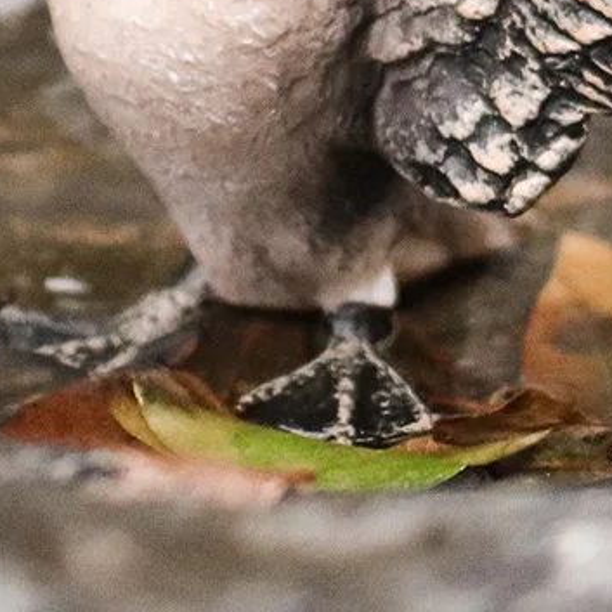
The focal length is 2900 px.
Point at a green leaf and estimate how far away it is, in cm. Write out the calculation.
Position in the image: (293, 449)
Opposite edges: (123, 422), (529, 446)
Span in the image = √((529 - 123)² + (446 - 422)²) = 407 px
Real span ≈ 2.9 cm
Depth = focal length · real span / span in the image = 2900 · 2.9 / 407 = 20.7 cm
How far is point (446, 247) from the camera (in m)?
0.25
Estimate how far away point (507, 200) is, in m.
0.22
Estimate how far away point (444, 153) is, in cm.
22.7
